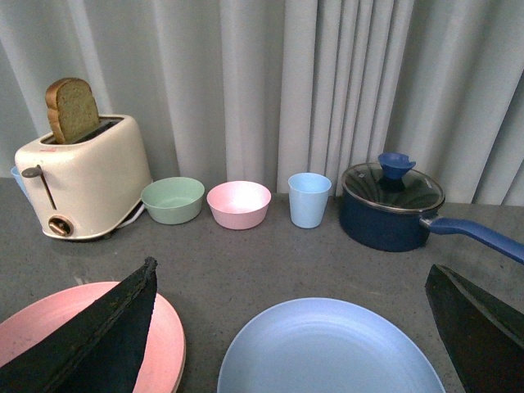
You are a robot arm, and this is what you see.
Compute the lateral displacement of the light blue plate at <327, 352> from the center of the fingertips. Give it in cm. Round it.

Close to 7 centimetres to the right.

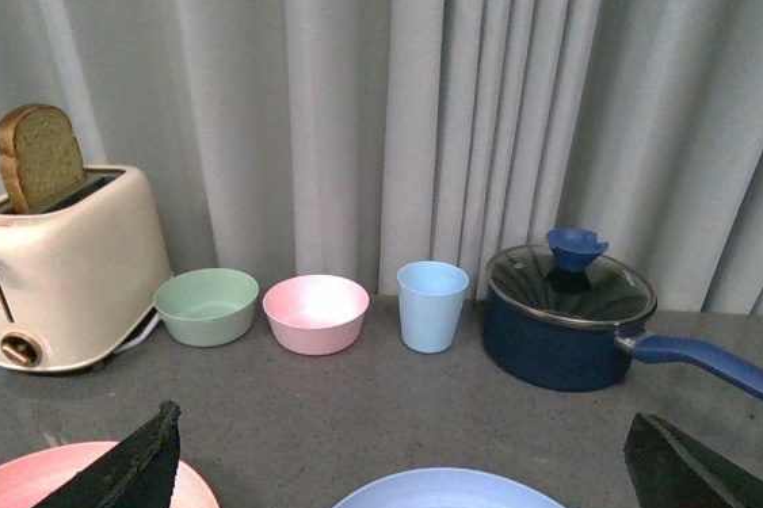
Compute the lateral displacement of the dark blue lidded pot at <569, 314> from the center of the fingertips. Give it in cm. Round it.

Close to 19 centimetres to the right.

